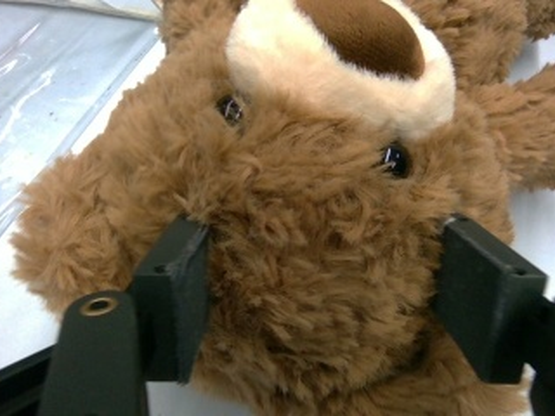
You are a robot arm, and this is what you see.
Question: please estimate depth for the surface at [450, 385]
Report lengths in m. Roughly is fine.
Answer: 0.09 m

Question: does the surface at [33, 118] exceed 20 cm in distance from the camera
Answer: yes

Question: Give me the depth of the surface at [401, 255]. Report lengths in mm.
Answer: 85 mm

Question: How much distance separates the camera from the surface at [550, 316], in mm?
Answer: 65 mm

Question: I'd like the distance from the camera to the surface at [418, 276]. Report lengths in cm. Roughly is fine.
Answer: 9 cm

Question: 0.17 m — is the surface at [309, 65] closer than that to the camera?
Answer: yes

